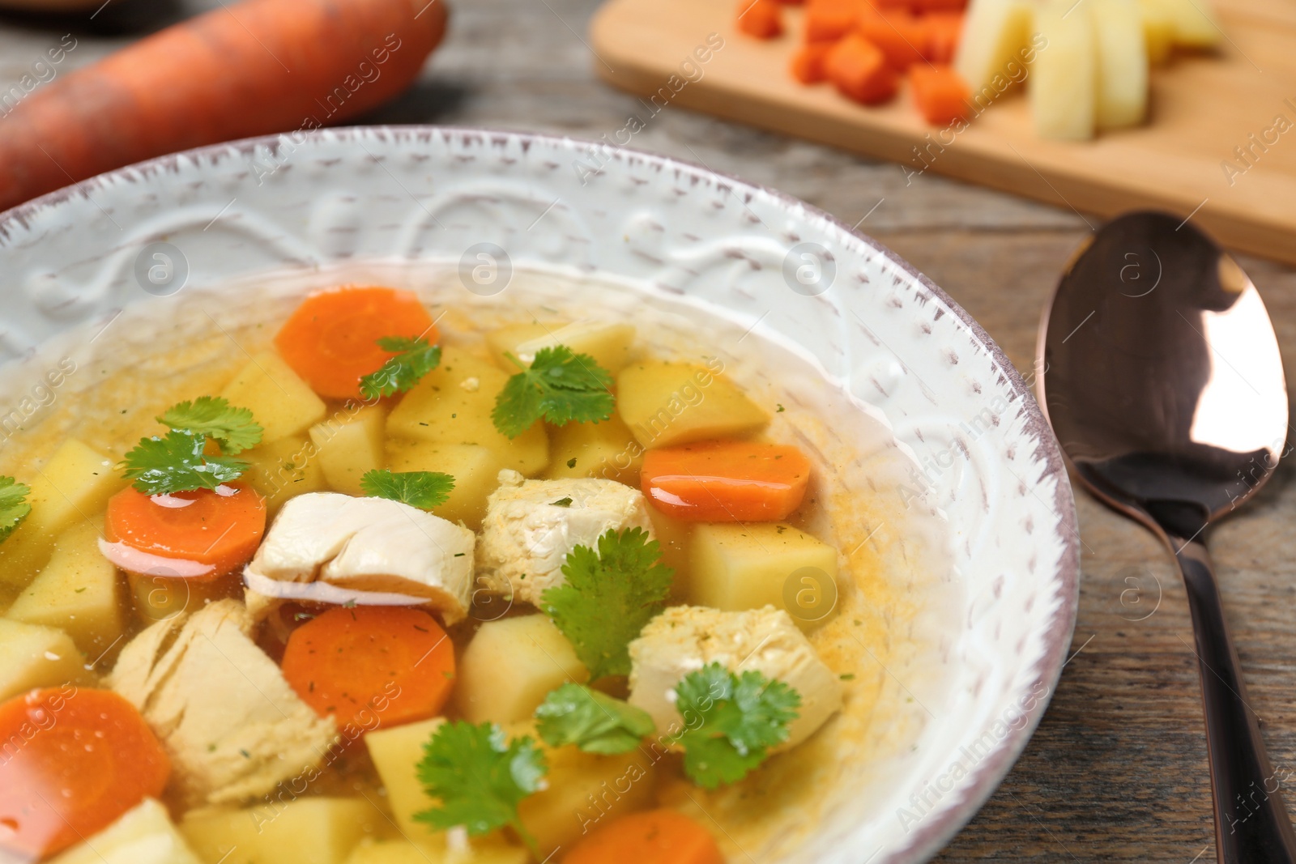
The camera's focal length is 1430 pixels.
Roughly how far is the chicken chunk at x=219, y=706 from the diced carrot piece at x=371, y=665 in the actual scene? Give it in m.

About 0.022m

Need depth of the parsley sprig at x=609, y=597 from the camera. Give it in m.

About 0.217m

Estimate the real-world distance between the parsley sprig at x=609, y=597 and the diced potato cube at x=466, y=412. Give it in m.

About 0.051m

What's the camera's distance to the diced potato cube at x=466, y=412? Give it in m.

About 0.251m

Which one's nearer, the spot at pixel x=57, y=164 or the diced carrot piece at x=371, y=665?

The diced carrot piece at x=371, y=665

How far is the chicken chunk at x=219, y=706 from me, looking through this camera? Give it in m.

About 0.207m

Let me know the depth of the spot at pixel x=794, y=470. Give it in m.

About 0.242m

